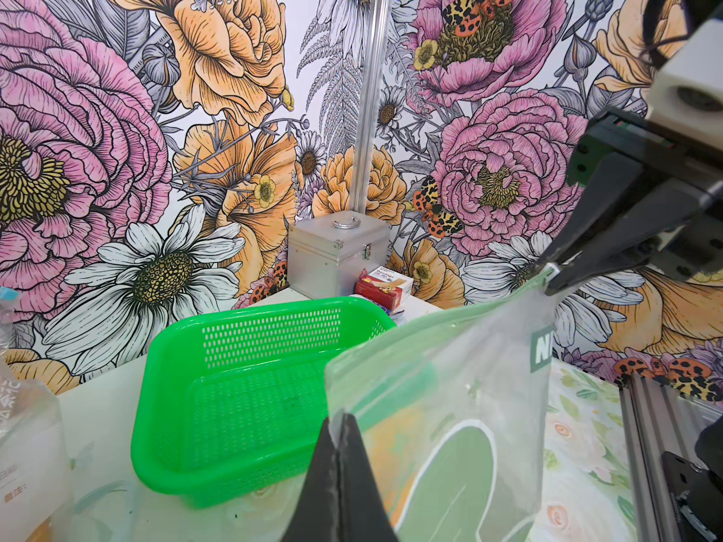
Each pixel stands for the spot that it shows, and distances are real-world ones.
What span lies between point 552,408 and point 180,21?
2.770 feet

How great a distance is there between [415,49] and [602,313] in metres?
0.709

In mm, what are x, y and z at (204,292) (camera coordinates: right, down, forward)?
(-320, 41, 598)

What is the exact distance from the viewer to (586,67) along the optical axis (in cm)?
59.3

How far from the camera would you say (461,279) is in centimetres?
84.5

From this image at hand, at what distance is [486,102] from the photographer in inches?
27.42

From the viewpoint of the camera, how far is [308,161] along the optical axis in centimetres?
73.5

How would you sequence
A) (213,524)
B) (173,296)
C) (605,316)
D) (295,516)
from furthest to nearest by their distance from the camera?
(605,316), (173,296), (213,524), (295,516)

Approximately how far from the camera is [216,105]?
0.503m

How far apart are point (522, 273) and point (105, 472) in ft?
2.737

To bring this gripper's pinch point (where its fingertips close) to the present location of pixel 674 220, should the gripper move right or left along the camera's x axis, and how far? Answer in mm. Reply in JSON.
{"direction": "right", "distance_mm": 175}

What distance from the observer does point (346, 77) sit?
2.476 feet

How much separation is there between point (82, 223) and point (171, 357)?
0.701ft

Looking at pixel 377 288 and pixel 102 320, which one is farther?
pixel 377 288

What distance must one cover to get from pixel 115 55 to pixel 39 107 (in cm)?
11.2

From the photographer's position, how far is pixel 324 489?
68 mm

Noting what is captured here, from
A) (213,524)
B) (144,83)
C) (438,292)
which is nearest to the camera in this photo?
(213,524)

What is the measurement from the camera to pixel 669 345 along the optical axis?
2.107ft

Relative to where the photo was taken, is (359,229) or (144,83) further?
(359,229)

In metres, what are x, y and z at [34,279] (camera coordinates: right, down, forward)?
(-0.428, 0.011, 0.370)

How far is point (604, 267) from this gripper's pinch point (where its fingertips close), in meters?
0.207

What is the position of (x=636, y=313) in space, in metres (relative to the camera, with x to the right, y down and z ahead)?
(0.554, 0.080, 0.655)

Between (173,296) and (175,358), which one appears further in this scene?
(173,296)

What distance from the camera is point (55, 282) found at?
0.390 m

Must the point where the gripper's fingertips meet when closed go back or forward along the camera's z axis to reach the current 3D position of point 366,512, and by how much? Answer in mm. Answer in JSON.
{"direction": "back", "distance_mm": 34}

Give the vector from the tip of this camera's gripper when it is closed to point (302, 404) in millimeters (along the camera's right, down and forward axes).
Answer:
(-90, 150, 387)

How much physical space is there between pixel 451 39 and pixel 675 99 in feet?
2.287
